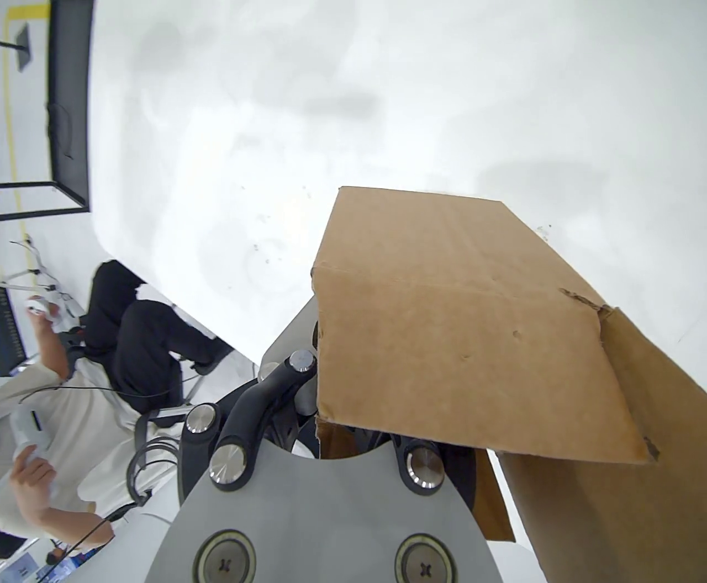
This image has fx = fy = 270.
nearer the camera? pixel (x=478, y=316) or pixel (x=259, y=14)
Tell me briefly.
Pixel (x=478, y=316), by the look of it.
Depth of pixel (x=445, y=116) minus depth of pixel (x=461, y=269)? Tell me briefly.
4.6 inches more distance.
need distance the carton at (x=470, y=331) to pixel (x=445, y=116)
Tell me briefly.
They're about 7.8 inches apart.
the depth at the carton at (x=470, y=331)? Tell me briefly.
Maybe 2.3 inches.
I want to know how far pixel (x=353, y=154) is from the camera. Tell me briefly.
Looks like 9.0 inches.
Could you figure out which of pixel (x=124, y=40) and pixel (x=571, y=90) is farther away? Tell me briefly.
pixel (x=124, y=40)
Compute the norm of the vector from pixel (x=478, y=316) to pixel (x=259, y=14). Tell me briefly.
The distance is about 12.7 inches.
Give the 3D distance separating pixel (x=461, y=269) and pixel (x=353, y=154). Tell me briefly.
Roughly 7.6 inches in a straight line.
